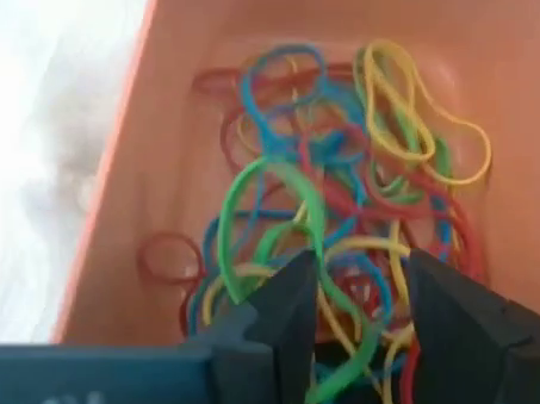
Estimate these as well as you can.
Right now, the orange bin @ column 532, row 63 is 9.9 centimeters from the gripper tips.
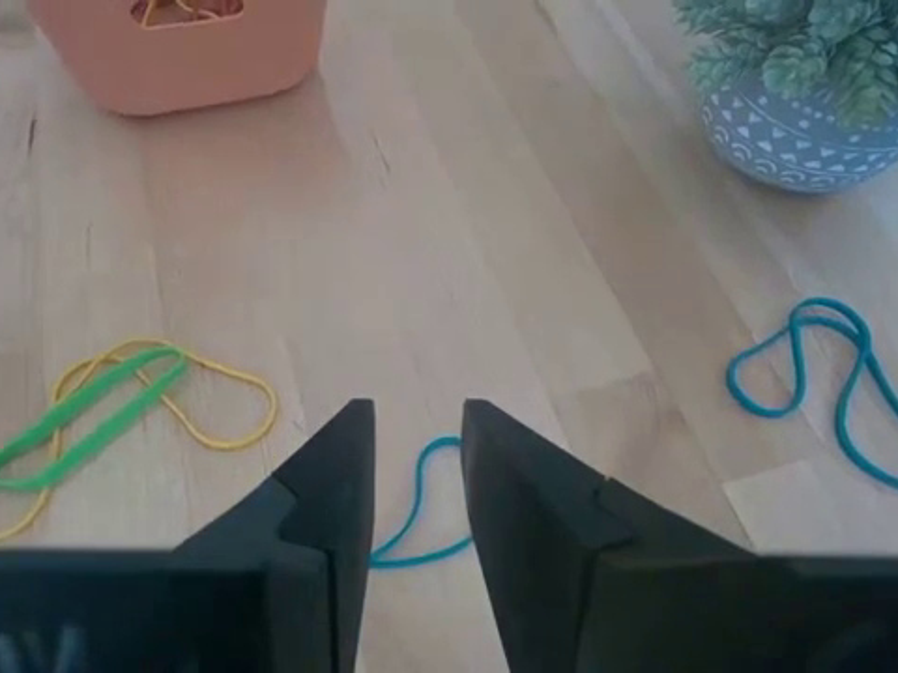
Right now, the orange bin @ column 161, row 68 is 24.1 centimeters from the gripper tips.
